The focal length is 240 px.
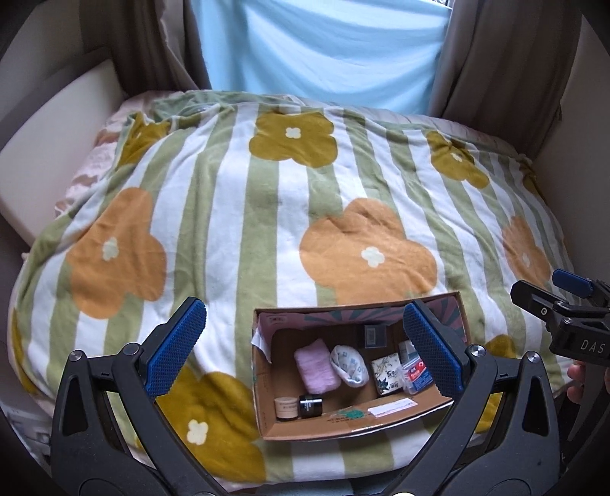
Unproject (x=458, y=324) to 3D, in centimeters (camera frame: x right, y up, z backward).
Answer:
(24.6, -14.0, -30.1)

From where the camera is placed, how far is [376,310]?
1.029ft

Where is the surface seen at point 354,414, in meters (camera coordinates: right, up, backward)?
(0.070, -0.247, -0.256)

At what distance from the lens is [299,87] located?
0.94 metres

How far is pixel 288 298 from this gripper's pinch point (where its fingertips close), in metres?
0.28

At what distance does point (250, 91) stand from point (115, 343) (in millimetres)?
1089

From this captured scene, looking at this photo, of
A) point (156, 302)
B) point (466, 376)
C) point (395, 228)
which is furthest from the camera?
point (395, 228)

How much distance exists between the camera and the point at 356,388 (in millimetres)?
317

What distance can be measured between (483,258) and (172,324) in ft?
2.03

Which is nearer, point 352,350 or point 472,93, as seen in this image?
point 352,350

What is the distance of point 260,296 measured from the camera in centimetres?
39.6

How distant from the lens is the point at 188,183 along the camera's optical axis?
46.7 cm

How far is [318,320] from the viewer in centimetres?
32.8

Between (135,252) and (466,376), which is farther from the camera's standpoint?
(135,252)

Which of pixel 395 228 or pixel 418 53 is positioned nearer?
pixel 395 228

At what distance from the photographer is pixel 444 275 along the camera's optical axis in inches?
16.89

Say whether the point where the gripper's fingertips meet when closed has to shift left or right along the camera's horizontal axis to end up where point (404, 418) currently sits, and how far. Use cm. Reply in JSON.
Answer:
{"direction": "right", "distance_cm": 12.8}

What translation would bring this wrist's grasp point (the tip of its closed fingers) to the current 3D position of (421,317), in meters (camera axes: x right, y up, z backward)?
(0.051, 0.000, 0.042)

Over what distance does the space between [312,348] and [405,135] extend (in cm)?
71.6

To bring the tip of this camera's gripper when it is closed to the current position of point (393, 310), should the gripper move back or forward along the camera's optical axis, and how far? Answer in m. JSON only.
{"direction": "forward", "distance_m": 0.189}

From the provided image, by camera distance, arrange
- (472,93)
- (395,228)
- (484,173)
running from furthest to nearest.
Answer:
(472,93) → (484,173) → (395,228)

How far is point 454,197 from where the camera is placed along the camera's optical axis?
1.885 feet

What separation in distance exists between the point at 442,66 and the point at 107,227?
1.29 meters

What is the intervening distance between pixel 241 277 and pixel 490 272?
22.51 inches

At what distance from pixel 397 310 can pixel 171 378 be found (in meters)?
0.31

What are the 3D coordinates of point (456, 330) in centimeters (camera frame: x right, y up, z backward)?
(24.6, -15.1, -30.3)

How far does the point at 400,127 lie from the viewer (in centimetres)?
74.8
